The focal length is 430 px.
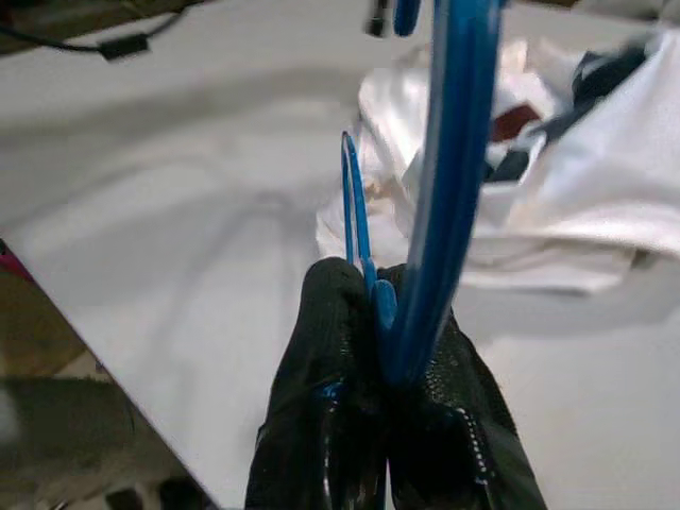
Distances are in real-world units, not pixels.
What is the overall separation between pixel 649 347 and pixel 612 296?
1.07 inches

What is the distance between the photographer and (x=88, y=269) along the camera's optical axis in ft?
0.721

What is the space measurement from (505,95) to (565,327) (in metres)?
0.216

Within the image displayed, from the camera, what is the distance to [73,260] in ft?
0.736

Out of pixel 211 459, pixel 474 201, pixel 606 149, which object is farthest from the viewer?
pixel 606 149

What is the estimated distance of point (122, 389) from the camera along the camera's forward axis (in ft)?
0.575

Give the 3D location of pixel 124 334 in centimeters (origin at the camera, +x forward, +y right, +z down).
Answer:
(19.1, -9.6, 3.8)

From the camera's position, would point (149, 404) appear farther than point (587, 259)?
No

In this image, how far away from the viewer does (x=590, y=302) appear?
198 millimetres

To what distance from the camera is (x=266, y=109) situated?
1.097ft

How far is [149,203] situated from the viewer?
0.256m

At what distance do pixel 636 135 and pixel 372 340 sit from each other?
0.198 m

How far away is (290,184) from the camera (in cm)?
26.6

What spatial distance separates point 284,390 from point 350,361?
0.033 ft

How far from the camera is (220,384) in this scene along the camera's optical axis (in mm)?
174

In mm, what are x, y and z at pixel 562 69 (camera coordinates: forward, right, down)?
(377, 200, -160)

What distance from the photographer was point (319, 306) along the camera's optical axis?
0.234 feet

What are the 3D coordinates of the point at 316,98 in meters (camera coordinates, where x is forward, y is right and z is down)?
(0.345, -0.018, -0.122)

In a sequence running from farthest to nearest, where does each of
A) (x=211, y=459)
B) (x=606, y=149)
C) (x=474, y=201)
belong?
(x=606, y=149) > (x=211, y=459) > (x=474, y=201)

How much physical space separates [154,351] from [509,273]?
16.9 cm

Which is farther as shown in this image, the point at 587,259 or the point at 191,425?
the point at 587,259

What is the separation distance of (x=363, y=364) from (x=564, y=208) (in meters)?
0.183

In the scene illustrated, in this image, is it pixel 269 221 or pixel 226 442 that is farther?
pixel 269 221
